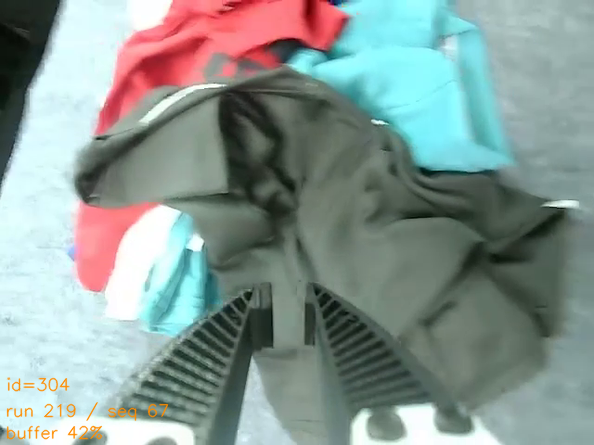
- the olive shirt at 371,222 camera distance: 249 mm
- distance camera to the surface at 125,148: 255 mm
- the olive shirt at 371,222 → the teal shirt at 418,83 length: 81 mm
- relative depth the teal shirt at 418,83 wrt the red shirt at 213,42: -41 mm
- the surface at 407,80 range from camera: 230 mm
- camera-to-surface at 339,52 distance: 274 mm
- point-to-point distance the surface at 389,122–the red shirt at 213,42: 124 mm
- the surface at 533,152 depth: 259 mm
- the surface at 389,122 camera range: 246 mm
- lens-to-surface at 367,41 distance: 274 mm
